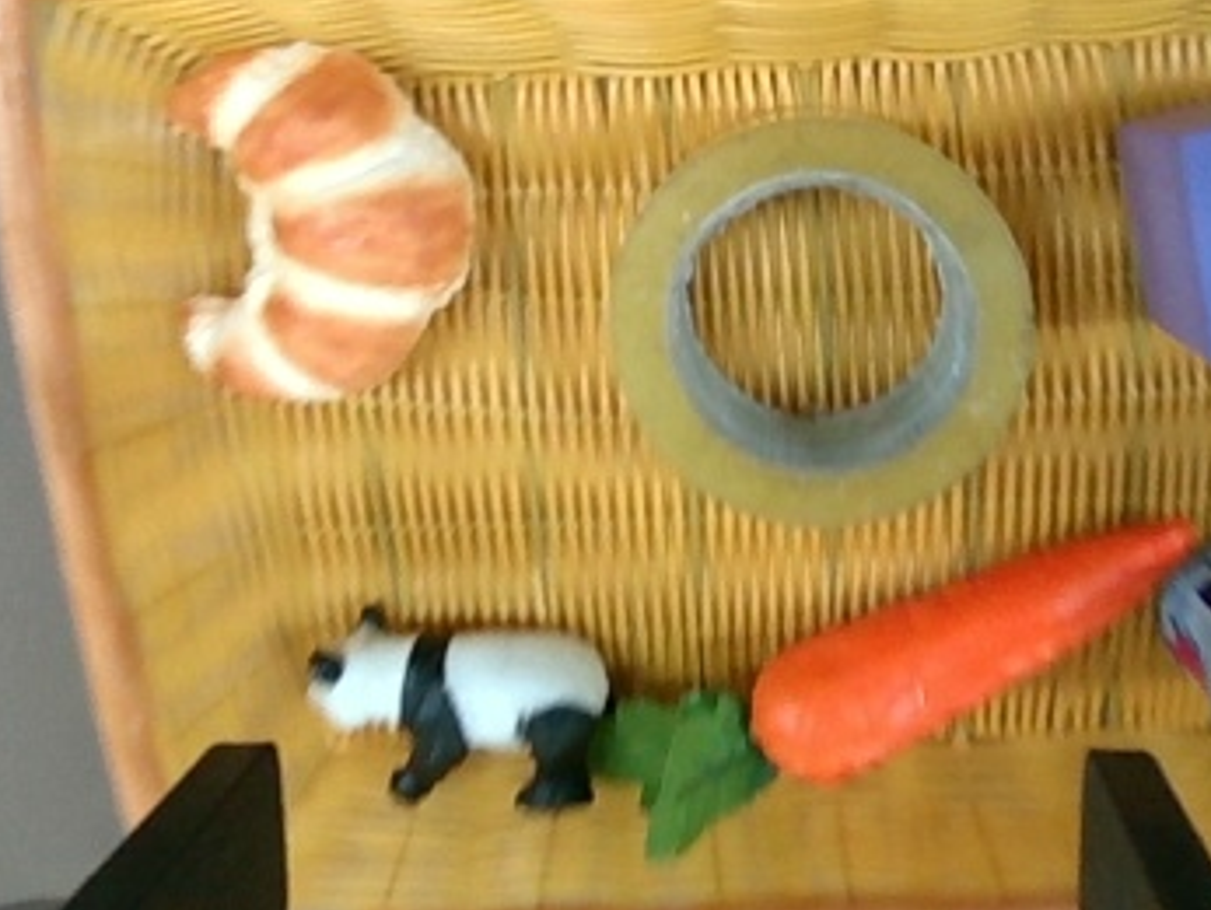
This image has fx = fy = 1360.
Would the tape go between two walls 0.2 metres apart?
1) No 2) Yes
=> 2
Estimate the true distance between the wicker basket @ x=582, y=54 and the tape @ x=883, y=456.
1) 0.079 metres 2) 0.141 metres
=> 2
